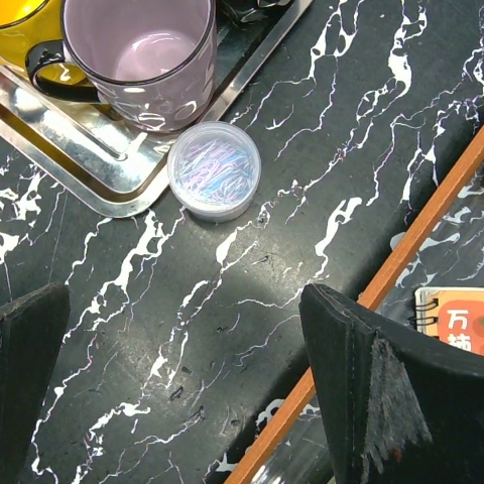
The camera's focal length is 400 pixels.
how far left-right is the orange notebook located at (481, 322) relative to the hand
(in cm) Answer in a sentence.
For the fingers to line up with the orange notebook located at (481, 322), the hand should shift 19.2 cm to the right.
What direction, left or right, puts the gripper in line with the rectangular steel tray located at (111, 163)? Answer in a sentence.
Aligning the TCP with the rectangular steel tray located at (111, 163) requires a shift to the left.
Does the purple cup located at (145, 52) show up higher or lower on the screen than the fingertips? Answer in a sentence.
In the image, the purple cup located at (145, 52) appears higher than the fingertips.
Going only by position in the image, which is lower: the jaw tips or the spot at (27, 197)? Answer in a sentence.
In the image, the jaw tips appear lower than the spot at (27, 197).
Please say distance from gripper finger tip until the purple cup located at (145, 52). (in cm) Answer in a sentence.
The gap from the gripper tips to the purple cup located at (145, 52) is around 22.7 cm.
